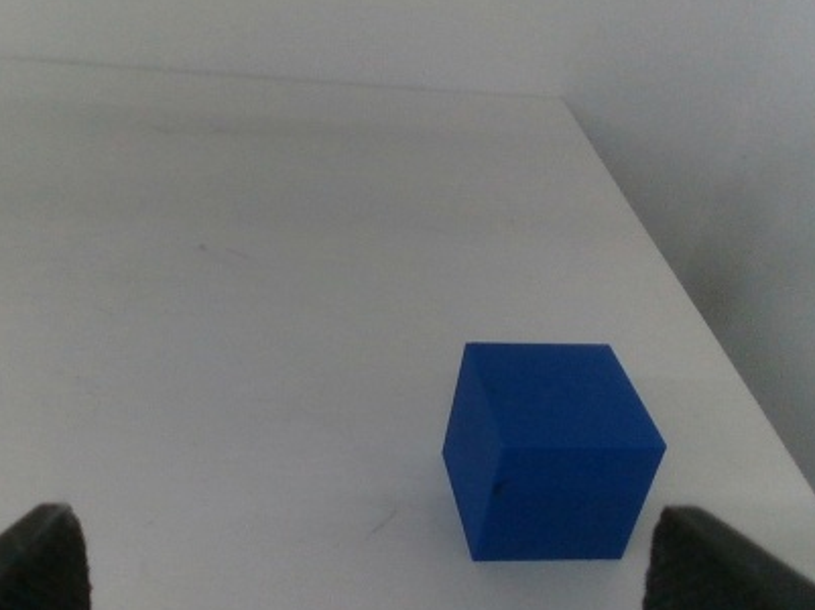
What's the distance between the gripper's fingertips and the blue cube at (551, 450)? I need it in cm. The separation between the fingertips and the blue cube at (551, 450) measures 16.5 centimeters.
